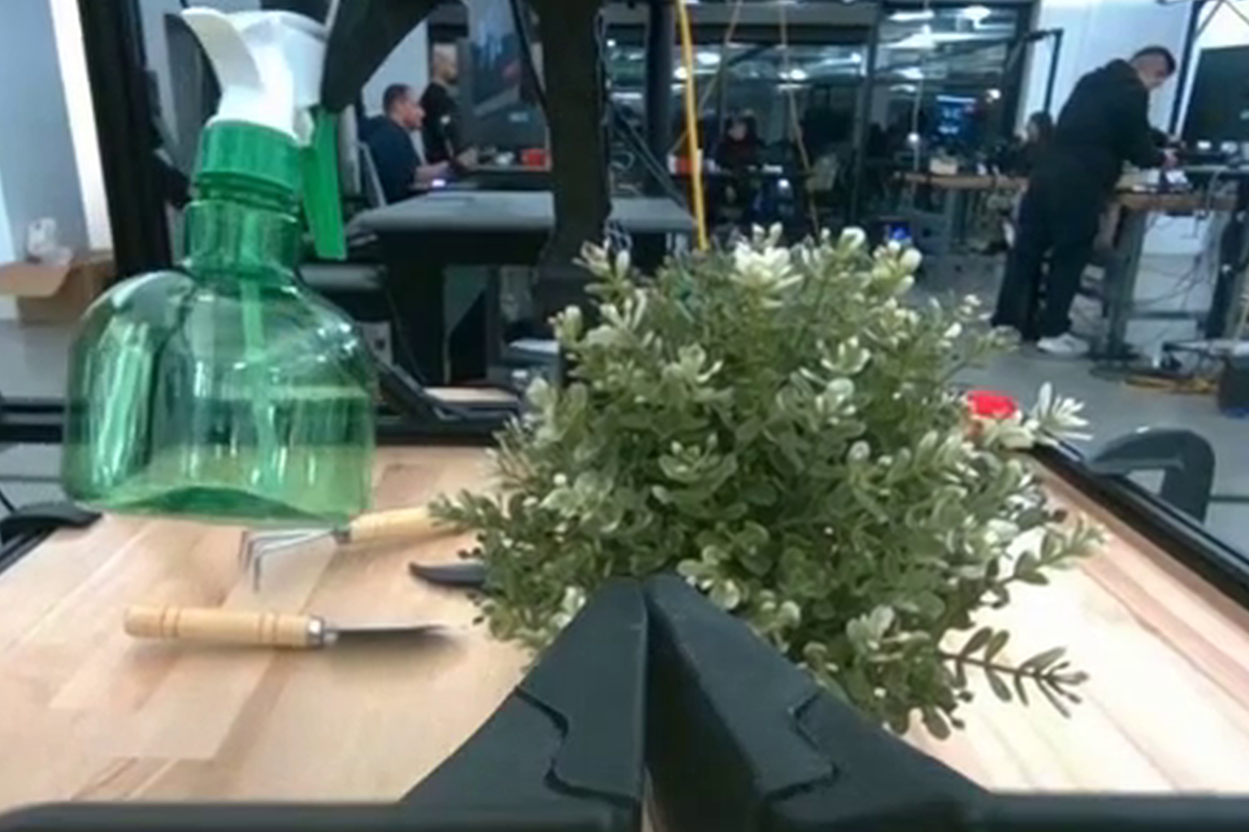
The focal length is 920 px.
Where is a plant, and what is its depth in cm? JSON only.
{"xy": [760, 453], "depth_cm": 24.5}
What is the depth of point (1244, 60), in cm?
380.9
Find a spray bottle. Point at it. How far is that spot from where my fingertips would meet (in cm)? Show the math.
Where the fingertips would meet: pixel (643, 614), depth ≈ 10.9 cm
Spray bottle: pixel (220, 366), depth ≈ 24.2 cm
Forward = object depth - fingertip depth = 24.2 - 10.9 = 13.3 cm
Right of the fingertips ≈ -9.9 cm
Down from the fingertips ≈ -4.3 cm
Total distance = sqrt(forward^2 + right^2 + down^2) = sqrt(13.3^2 + (-9.9)^2 + (-4.3)^2) = 17.1 cm
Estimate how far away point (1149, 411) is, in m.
3.75
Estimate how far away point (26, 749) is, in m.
0.39
